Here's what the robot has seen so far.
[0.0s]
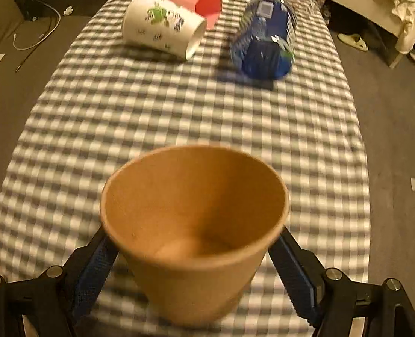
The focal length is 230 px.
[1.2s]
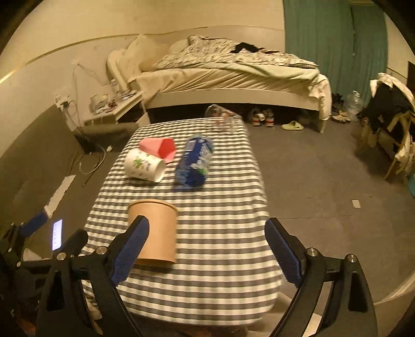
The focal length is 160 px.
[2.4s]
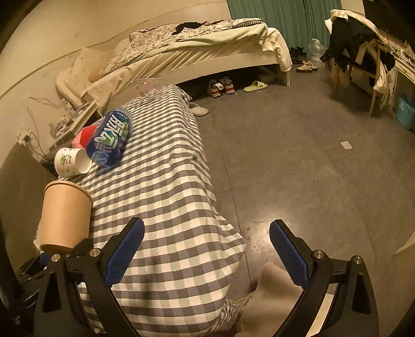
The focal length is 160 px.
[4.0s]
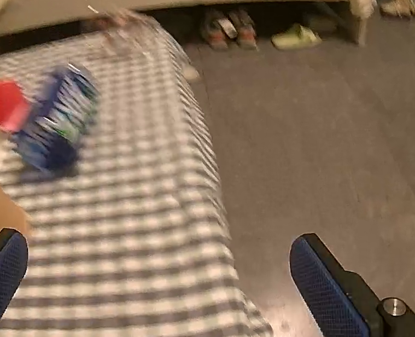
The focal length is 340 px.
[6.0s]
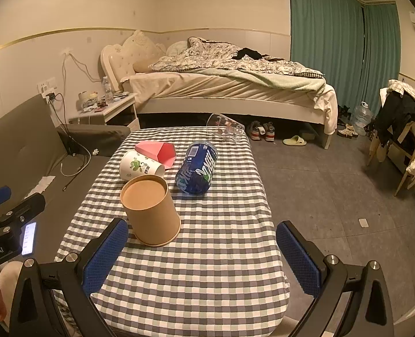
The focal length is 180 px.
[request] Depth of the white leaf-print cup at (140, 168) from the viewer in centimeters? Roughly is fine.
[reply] Roughly 34 cm.
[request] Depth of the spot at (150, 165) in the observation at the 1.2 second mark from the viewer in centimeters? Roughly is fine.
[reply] Roughly 33 cm.
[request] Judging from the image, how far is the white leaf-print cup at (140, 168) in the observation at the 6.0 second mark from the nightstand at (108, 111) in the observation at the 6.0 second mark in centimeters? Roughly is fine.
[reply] Roughly 93 cm.
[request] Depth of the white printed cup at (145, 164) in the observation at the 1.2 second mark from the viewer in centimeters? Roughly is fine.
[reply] Roughly 33 cm.
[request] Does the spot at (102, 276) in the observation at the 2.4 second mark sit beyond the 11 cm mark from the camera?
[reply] No.
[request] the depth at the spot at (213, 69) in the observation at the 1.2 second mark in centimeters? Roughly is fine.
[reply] Roughly 115 cm.
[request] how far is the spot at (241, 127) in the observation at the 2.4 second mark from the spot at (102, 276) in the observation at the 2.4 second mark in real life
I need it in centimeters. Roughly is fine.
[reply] Roughly 107 cm.
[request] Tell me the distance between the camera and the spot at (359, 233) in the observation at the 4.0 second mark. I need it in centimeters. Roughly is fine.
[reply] Roughly 83 cm.
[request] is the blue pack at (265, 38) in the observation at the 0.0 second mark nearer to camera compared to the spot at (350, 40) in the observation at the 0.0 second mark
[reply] Yes.
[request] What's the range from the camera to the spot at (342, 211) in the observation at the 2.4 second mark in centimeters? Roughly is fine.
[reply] Roughly 52 cm.
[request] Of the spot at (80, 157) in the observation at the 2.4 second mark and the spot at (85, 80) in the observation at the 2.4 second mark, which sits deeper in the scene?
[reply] The spot at (85, 80) in the observation at the 2.4 second mark.
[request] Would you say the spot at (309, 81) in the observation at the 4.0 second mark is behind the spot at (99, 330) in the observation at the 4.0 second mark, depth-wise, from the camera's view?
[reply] Yes.
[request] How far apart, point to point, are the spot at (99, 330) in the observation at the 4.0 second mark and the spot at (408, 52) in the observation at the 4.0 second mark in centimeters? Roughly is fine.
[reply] Roughly 185 cm.
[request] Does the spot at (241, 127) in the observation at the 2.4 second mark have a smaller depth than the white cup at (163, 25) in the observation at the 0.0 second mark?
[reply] No.
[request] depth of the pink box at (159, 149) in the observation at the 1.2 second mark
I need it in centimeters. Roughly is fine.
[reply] Roughly 36 cm.
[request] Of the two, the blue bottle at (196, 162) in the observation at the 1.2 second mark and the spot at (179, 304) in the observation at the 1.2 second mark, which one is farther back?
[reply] The blue bottle at (196, 162) in the observation at the 1.2 second mark.
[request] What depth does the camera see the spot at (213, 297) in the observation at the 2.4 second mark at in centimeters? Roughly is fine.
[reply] Roughly 10 cm.
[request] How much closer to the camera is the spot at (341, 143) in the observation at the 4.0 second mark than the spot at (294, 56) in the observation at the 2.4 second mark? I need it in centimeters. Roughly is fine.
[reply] 90 cm.
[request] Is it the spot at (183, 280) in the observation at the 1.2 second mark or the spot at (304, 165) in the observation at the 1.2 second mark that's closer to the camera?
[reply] The spot at (183, 280) in the observation at the 1.2 second mark.
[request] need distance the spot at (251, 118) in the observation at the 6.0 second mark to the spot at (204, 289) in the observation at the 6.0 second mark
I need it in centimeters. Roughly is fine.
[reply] Roughly 163 cm.
